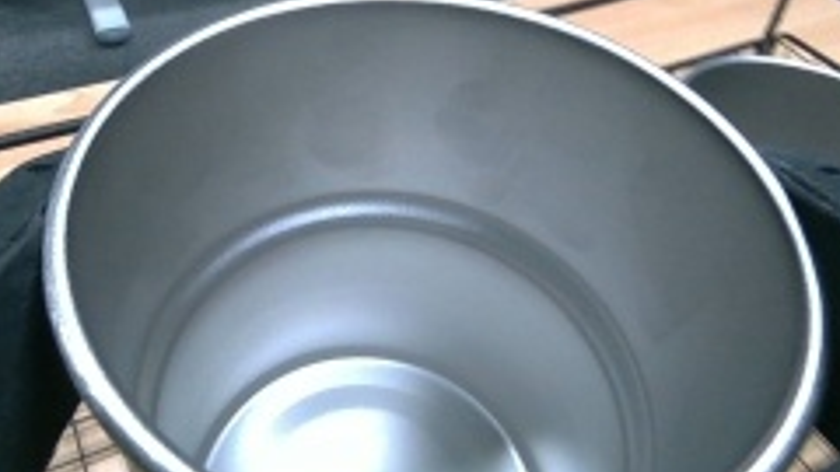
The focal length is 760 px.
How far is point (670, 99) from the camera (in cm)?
8.6
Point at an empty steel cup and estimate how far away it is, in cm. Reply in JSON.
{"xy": [393, 155], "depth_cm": 10.8}
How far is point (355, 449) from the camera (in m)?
0.118
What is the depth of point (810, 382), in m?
0.062
